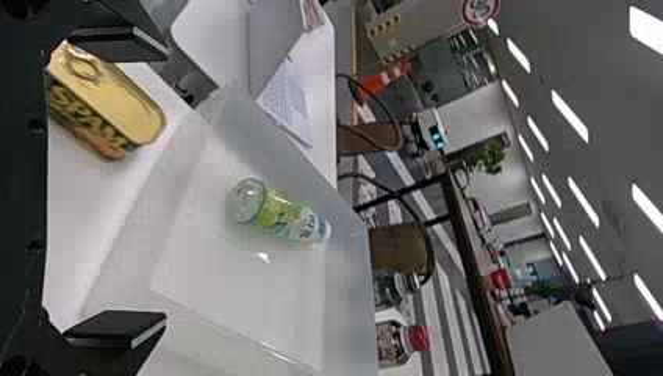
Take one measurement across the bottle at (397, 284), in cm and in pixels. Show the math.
Actual span: about 5.0 cm
Edges: (397, 273), (397, 304)
Span in the image = 304 - 273 = 31 px
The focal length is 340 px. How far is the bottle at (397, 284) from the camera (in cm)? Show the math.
Depth = focal length * actual span / span in the image = 340 * 5.0 / 31 = 54.8 cm
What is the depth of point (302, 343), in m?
0.460
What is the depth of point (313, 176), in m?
0.499
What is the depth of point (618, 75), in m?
3.667
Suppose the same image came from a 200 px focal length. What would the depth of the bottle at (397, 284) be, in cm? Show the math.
Depth = focal length * actual span / span in the image = 200 * 5.0 / 31 = 32.3 cm
